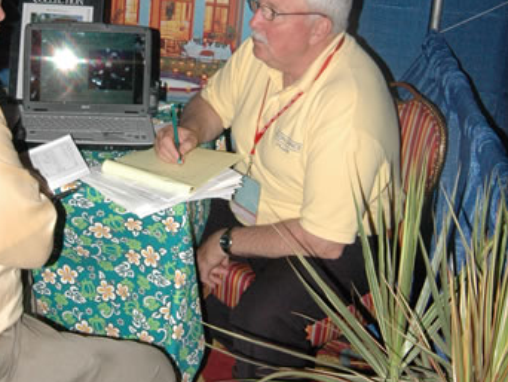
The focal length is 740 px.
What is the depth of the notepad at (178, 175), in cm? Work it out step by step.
Endpoints: (103, 172), (237, 173)
Actual span ≈ 34.5 cm
Span in pixels = √((237 − 103)² + (173 − 172)²) = 134 px
Distance from the camera = focal length × actual span / span in pixels = 740 × 34.5 / 134 = 190.5 cm
